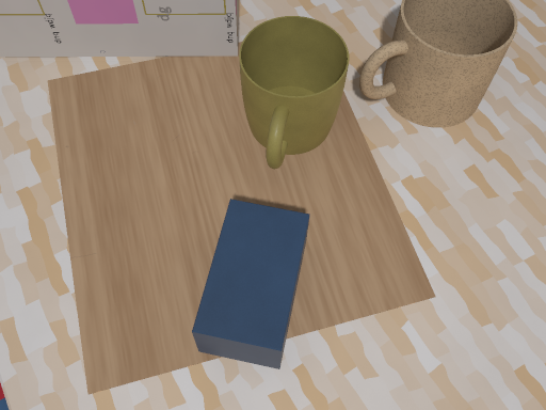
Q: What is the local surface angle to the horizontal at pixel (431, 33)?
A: 89 deg
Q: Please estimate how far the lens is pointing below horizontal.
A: 60 deg
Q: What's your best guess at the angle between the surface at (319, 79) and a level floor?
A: 84 deg
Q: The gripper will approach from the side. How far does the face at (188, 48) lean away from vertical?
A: 0 deg
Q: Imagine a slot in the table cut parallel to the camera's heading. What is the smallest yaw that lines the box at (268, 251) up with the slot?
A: 11 deg
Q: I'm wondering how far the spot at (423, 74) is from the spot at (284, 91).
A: 11.0 centimeters
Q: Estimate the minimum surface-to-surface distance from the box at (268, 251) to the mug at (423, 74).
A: 11.4 centimeters
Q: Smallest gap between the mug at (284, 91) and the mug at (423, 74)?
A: 1.2 centimeters
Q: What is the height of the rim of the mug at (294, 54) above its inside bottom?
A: 6.7 centimeters
